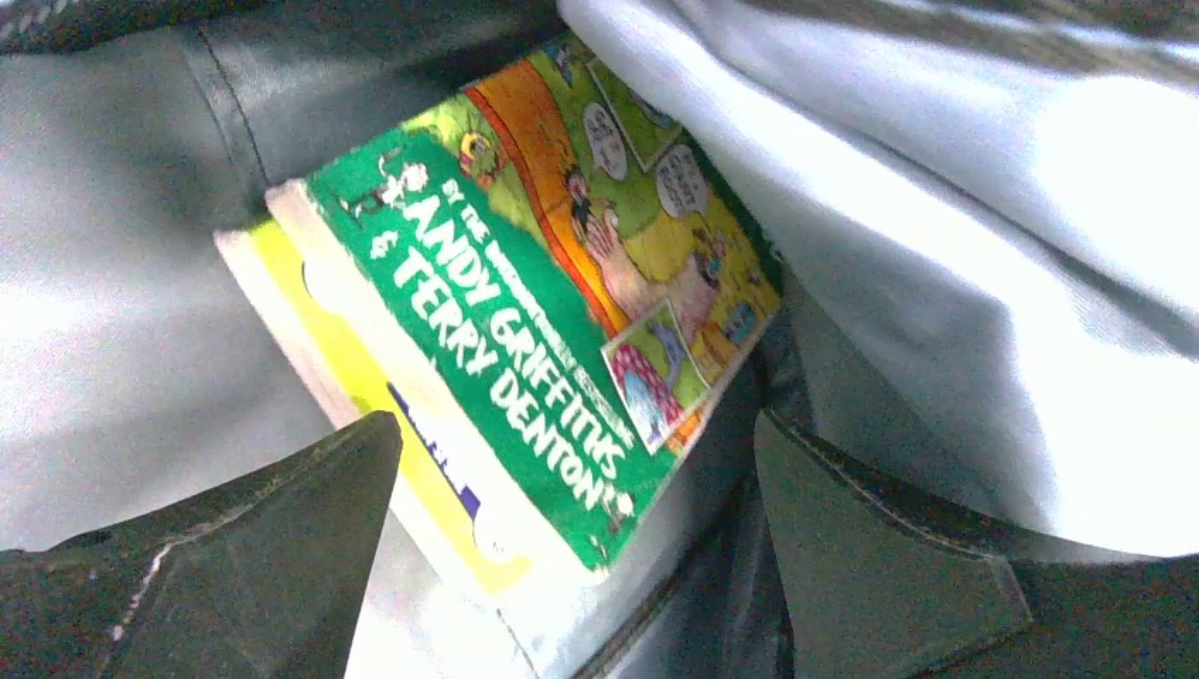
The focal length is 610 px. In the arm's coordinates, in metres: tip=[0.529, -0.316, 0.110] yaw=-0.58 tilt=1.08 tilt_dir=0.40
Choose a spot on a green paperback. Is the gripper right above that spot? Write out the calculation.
Green paperback: pixel (537, 354)
Spot straight below the gripper: (515, 413)
Error right in the picture ≈ 0.008 m
Error up in the picture ≈ 0.016 m
Picture right, in the arm's axes = (cos(yaw), sin(yaw)) = (cos(-0.58), sin(-0.58)) = (0.836, -0.548)
Picture up, in the arm's axes = (-sin(yaw), cos(yaw)) = (0.548, 0.836)
Move = error right × picture right + error up × picture up = 0.008 × (0.836, -0.548) + 0.016 × (0.548, 0.836) = (0.015, 0.009) m
Goal = tip + move = (0.529, -0.316) + (0.015, 0.009) = (0.544, -0.307) m
Length of the move = √(0.015² + 0.009²) = 0.017 m
Lined up (within 0.02 m)? 0.017 < 0.02, so yes
